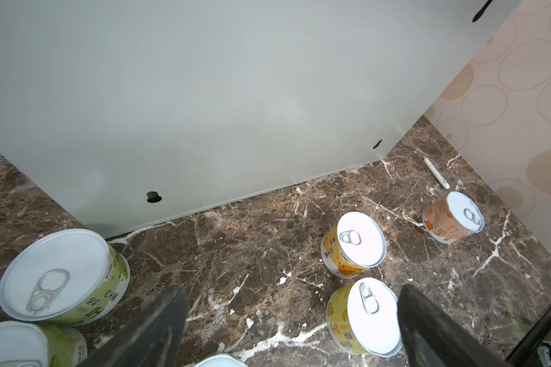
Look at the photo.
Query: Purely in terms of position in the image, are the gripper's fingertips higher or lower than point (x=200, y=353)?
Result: Higher
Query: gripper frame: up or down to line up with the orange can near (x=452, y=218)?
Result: Down
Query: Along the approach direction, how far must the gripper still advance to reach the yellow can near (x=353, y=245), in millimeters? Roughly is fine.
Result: 158 mm
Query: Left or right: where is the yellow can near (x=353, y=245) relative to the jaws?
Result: Right
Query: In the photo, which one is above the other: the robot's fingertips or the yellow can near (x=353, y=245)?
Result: The yellow can near (x=353, y=245)
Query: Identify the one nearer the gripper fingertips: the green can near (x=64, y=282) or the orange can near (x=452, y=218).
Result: The green can
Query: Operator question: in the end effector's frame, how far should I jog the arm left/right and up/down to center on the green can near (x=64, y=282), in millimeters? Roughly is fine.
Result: Left 205 mm, down 79 mm
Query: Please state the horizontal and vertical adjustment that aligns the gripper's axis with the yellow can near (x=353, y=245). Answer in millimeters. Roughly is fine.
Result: Right 89 mm, down 121 mm
